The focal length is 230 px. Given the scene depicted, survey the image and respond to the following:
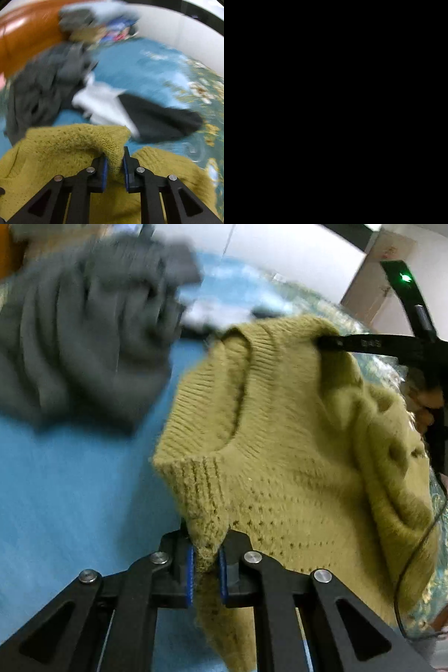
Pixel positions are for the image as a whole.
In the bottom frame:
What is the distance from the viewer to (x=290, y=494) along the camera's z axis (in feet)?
0.467

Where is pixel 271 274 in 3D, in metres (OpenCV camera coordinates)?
(0.343, -1.121, 1.135)

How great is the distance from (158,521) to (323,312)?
3.474 feet

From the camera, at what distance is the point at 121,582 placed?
59 mm

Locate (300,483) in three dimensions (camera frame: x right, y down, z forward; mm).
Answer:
(54, 24, 152)

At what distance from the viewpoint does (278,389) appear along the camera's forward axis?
0.508ft

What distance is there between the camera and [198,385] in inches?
4.97

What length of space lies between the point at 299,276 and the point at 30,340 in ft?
6.332

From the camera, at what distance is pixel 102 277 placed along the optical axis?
14.8 cm

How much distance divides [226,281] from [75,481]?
812 mm

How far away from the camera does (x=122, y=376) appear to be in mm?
170

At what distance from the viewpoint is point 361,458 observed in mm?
192

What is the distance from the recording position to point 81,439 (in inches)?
6.86

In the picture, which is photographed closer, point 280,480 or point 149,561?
point 149,561

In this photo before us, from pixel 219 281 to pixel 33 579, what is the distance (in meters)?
0.849

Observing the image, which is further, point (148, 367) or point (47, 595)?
point (148, 367)

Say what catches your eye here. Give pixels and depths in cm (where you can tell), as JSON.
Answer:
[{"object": "blue bedspread", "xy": [27, 497], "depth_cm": 12.9}, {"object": "mustard knit sweater", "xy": [295, 459]}, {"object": "neckline", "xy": [263, 370], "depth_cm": 14.7}, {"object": "crumpled grey garment", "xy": [79, 347], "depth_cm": 14.2}]

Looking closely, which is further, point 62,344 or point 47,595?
point 62,344
